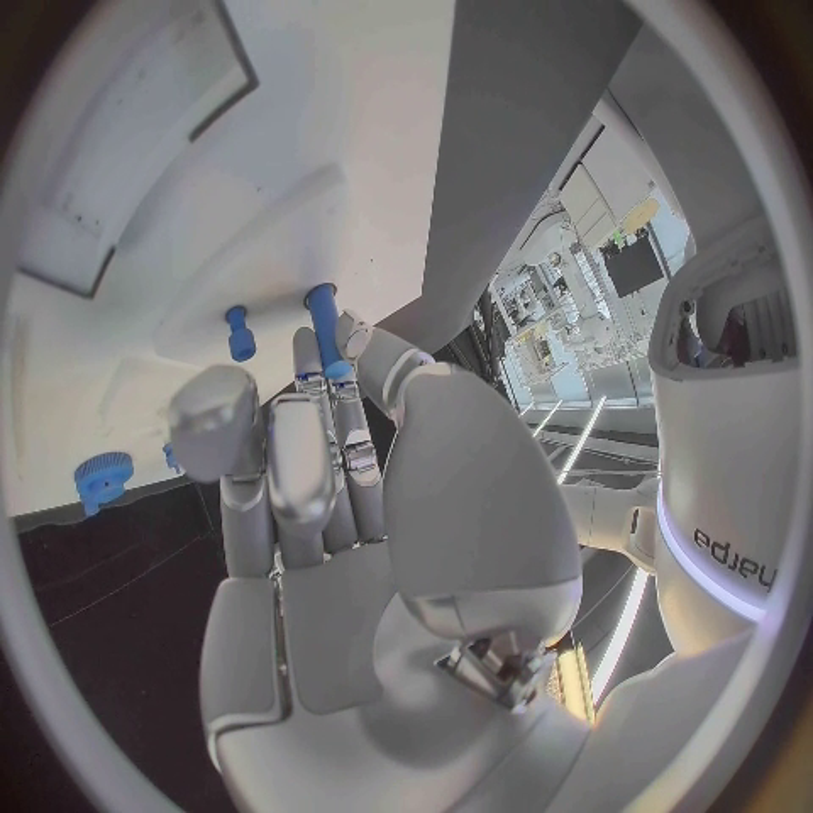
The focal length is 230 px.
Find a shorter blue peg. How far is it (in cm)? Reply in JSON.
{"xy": [239, 331], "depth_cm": 9.3}
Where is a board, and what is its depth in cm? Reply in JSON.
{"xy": [254, 188], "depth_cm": 5.6}
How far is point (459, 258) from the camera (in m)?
0.211
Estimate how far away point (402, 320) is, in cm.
27.8
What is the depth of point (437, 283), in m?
0.239
